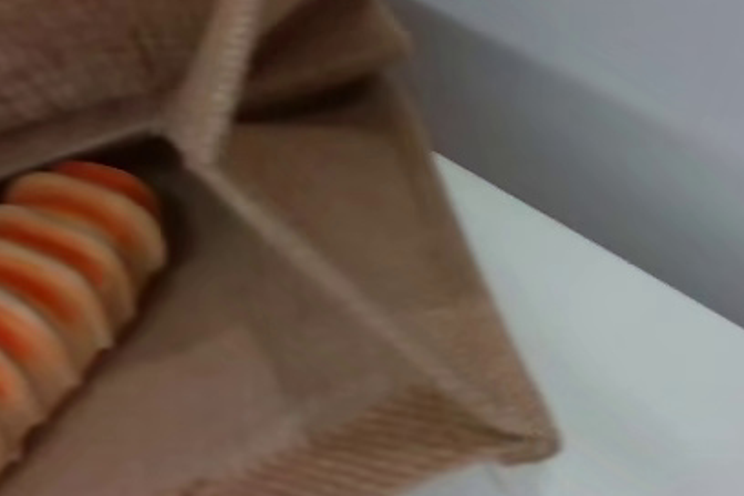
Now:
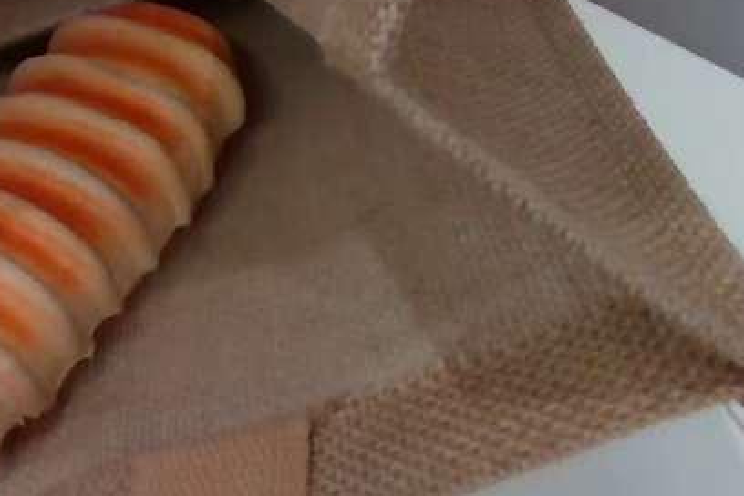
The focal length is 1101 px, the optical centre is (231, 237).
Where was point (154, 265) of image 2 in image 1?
[76, 381]
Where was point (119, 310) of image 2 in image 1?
[43, 419]
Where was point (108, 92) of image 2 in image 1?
[43, 233]
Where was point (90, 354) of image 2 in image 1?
[18, 456]
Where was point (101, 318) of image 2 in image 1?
[27, 425]
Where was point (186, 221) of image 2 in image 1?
[109, 344]
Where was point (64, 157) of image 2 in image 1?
[1, 288]
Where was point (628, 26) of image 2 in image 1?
[498, 185]
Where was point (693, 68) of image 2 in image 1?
[550, 222]
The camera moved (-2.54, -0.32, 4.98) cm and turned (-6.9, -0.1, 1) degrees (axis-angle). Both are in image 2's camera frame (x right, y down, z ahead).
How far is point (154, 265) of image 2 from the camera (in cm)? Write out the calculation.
In image 1: (76, 381)
Lens distortion: small
Corrected for the turn = (76, 381) rotated by (6.9, 0.1, -1) degrees = (81, 250)
Disparity in x = 81 - 154 = -73 px
Pixels from centre = 81 - 231 = -150 px
Depth = (focal length · move right - pixels from centre · move ahead) / disparity = (1101 · (-2.54) - (-150) · 4.98) / (-73) = (-2796.54 - (-747)) / (-73) = -2049.54 / (-73) = 28.1 cm
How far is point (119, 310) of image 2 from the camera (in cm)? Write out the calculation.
In image 1: (43, 419)
Lens distortion: small
Corrected for the turn = (43, 419) rotated by (6.9, 0.1, -1) degrees = (49, 288)
Disparity in x = 49 - 119 = -70 px
Pixels from centre = 49 - 231 = -182 px
Depth = (focal length · move right - pixels from centre · move ahead) / disparity = (1101 · (-2.54) - (-182) · 4.98) / (-70) = (-2796.54 - (-906.36)) / (-70) = -1890.18 / (-70) = 27.0 cm
